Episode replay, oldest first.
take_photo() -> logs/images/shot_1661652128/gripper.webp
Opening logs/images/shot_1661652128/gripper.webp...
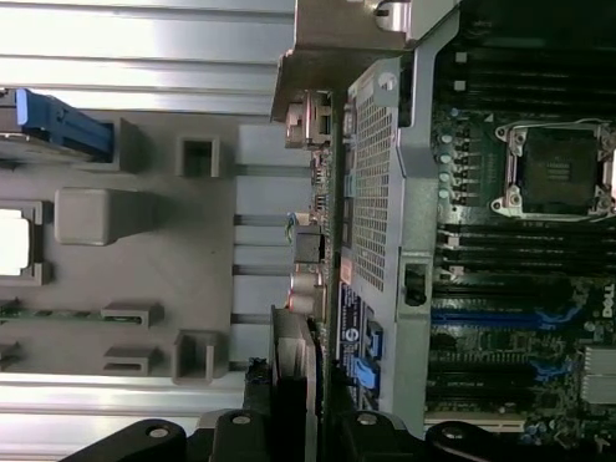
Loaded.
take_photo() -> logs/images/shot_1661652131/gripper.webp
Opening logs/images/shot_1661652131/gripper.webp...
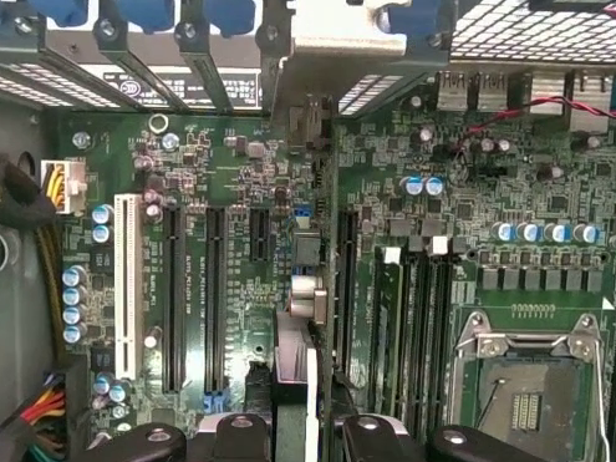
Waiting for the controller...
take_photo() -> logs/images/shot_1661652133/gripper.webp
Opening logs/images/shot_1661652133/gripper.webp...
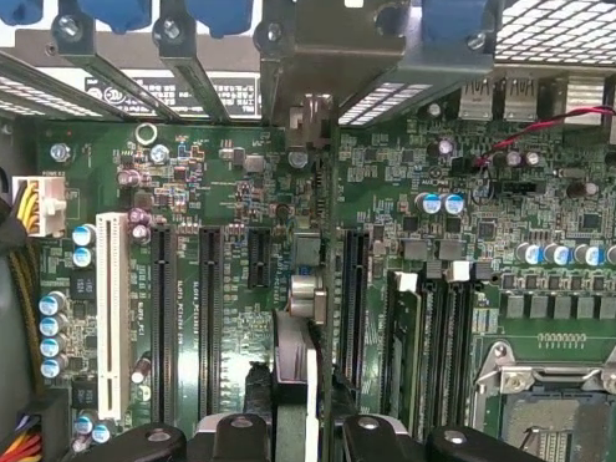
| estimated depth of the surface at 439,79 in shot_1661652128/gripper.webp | 375 mm |
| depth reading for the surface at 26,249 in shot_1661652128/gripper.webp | 352 mm |
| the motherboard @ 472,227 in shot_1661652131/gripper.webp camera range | 243 mm |
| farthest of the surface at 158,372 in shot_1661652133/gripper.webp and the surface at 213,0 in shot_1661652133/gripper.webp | the surface at 158,372 in shot_1661652133/gripper.webp |
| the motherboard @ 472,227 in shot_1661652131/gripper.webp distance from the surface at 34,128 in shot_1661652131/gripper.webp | 209 mm |
